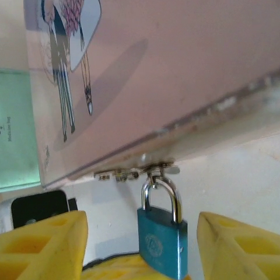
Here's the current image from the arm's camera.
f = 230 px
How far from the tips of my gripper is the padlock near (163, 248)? about 0.8 inches
